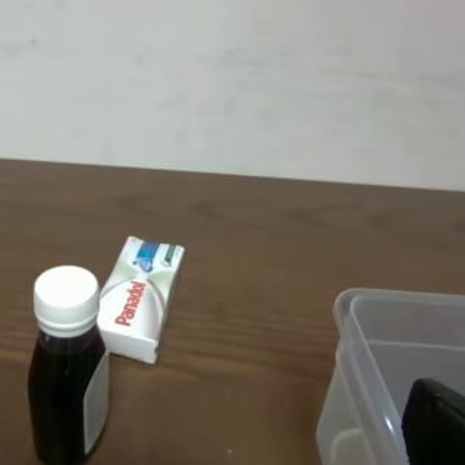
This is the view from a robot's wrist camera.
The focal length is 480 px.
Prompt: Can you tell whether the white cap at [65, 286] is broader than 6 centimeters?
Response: No.

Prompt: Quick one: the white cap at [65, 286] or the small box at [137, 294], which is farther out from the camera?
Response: The small box.

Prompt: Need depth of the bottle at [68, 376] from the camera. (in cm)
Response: 22.3 centimeters.

